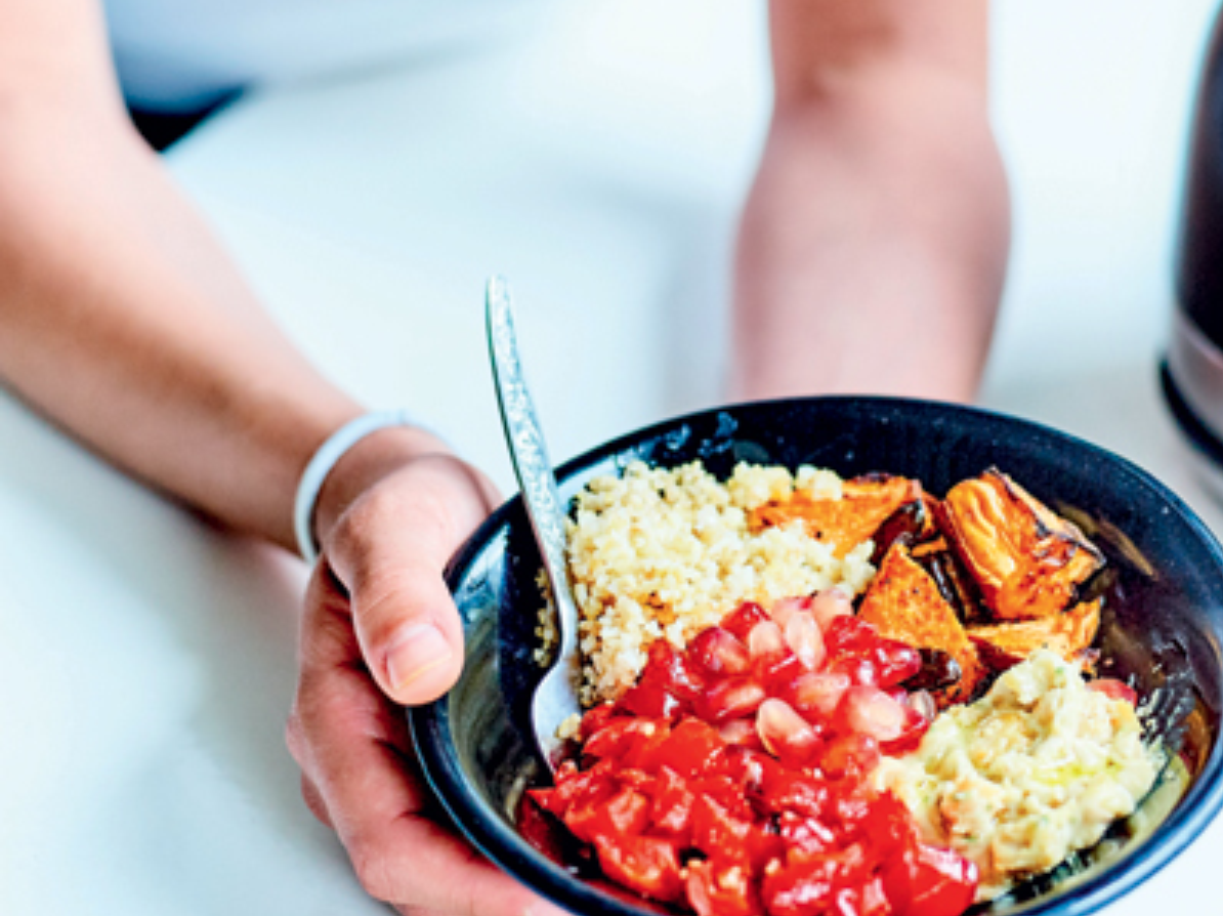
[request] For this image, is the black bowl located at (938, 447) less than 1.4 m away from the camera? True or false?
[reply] True.
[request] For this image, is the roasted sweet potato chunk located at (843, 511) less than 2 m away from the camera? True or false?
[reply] True.
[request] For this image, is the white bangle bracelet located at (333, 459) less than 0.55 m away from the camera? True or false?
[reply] False.
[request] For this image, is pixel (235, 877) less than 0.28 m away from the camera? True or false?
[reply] False.
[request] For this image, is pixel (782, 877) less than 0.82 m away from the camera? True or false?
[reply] True.
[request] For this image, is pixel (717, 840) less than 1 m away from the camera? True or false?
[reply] True.
